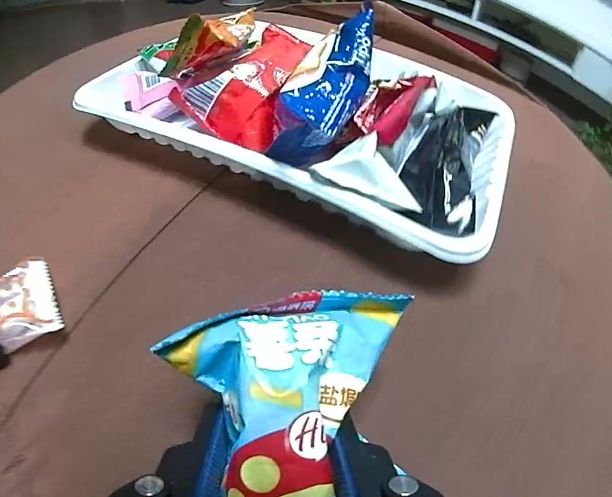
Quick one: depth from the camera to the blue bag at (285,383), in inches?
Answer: 3.4
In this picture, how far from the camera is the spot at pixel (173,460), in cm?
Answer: 7.2
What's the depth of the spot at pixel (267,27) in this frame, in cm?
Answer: 22.7
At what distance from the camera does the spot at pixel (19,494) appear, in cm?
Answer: 9.6
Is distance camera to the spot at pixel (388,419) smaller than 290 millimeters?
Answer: yes
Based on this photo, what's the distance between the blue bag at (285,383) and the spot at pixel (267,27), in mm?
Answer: 230
